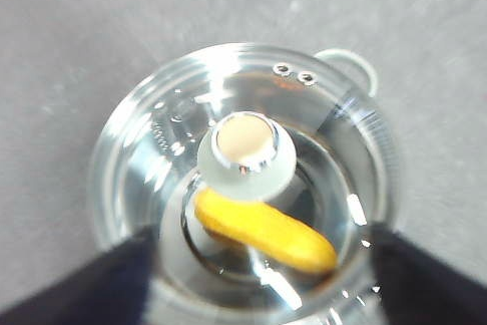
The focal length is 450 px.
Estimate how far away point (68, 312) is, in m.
0.083
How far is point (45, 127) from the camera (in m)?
0.533
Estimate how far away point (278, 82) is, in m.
0.400
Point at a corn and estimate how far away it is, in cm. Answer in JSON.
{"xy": [265, 232], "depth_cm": 37.8}
